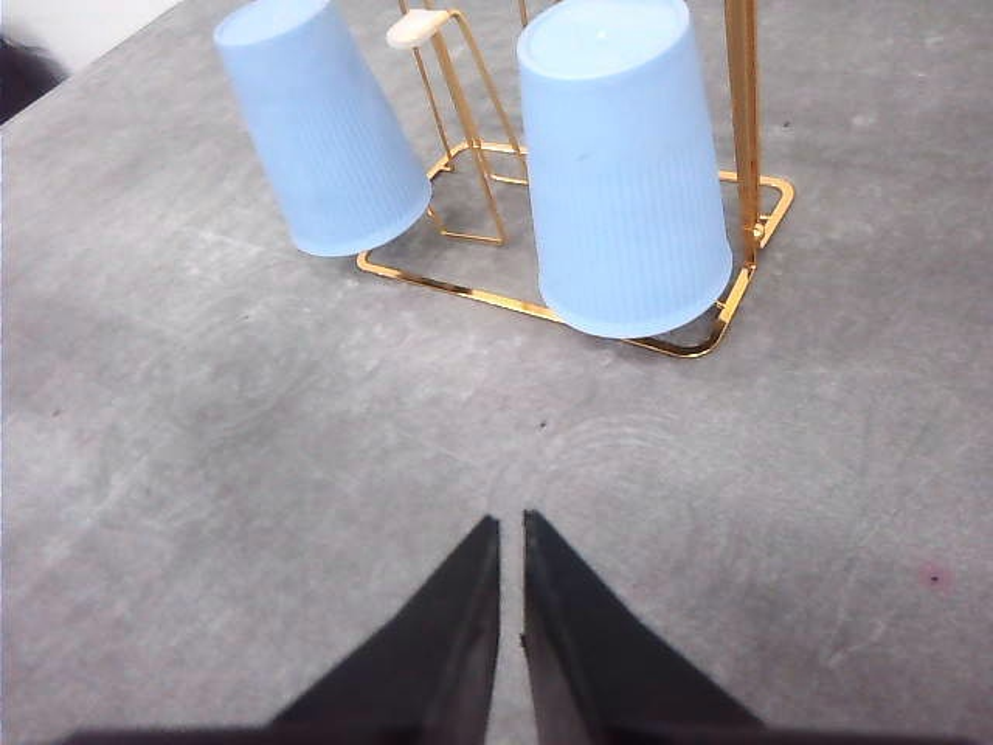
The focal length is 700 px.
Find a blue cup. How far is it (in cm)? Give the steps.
Pixel: (349, 182)
Edges: (257, 148), (383, 95)
Size in the image = √((383 - 257)² + (148 - 95)²) = 137 px
Real size ≈ 6.7 cm
Distance = focal length × real size / size in the image = 700 × 6.7 / 137 = 34.2 cm
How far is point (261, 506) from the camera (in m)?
0.332
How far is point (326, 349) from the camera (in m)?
0.392
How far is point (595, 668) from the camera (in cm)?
7.7
